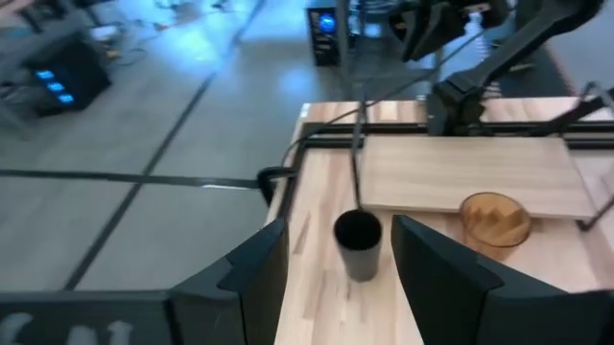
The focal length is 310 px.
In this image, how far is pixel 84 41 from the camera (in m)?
2.849

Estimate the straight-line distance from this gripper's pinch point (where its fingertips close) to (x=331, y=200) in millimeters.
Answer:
583

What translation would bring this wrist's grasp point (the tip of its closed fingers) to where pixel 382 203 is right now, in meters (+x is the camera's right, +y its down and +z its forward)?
(0.132, 0.035, 0.501)

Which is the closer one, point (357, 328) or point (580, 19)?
point (357, 328)

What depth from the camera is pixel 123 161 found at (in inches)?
90.87

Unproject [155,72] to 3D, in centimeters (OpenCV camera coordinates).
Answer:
(-159.4, -107.3, 319.1)

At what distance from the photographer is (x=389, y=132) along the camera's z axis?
796 mm

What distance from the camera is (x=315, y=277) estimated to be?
57.9 centimetres

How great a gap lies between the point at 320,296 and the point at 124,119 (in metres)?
2.794

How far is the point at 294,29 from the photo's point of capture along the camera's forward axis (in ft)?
11.046

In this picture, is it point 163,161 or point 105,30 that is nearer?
point 163,161

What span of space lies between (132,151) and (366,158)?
2233mm

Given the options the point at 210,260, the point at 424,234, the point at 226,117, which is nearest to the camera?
the point at 424,234

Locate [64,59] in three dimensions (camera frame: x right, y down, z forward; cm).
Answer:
(-214.9, -101.9, 269.2)

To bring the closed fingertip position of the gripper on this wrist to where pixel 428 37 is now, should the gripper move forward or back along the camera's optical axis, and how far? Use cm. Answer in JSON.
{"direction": "forward", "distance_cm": 33.4}

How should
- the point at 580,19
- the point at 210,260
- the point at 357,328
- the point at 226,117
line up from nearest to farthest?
the point at 357,328
the point at 580,19
the point at 210,260
the point at 226,117

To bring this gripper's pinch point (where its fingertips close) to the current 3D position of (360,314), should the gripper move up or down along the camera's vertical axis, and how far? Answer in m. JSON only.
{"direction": "down", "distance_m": 0.215}

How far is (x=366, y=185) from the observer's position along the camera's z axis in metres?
0.646

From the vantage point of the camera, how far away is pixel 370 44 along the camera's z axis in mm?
2712

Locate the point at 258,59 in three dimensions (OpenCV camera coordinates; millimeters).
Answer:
(-502, -1132, 3020)

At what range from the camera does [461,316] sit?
0.213ft

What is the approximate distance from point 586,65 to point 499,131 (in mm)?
1968

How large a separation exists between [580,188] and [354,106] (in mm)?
547

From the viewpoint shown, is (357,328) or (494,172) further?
(494,172)

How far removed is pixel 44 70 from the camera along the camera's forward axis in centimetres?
261.4

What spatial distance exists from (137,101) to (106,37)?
5.198 ft

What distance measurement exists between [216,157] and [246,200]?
49.3cm
